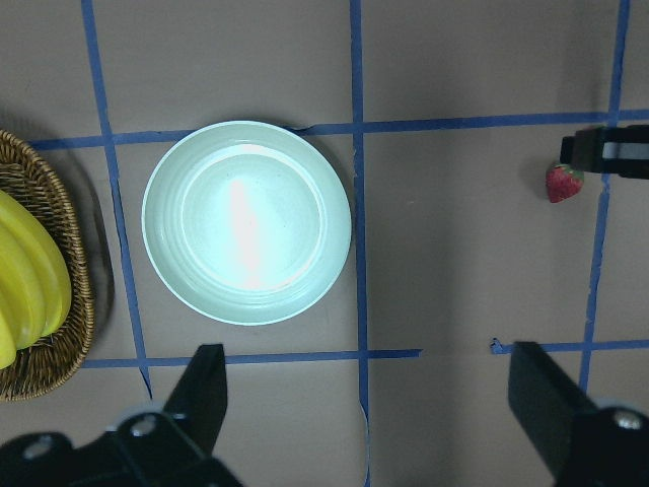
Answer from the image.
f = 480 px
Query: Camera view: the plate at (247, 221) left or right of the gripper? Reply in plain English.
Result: The plate? left.
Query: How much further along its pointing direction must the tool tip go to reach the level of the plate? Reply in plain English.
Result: Something like 31 cm.
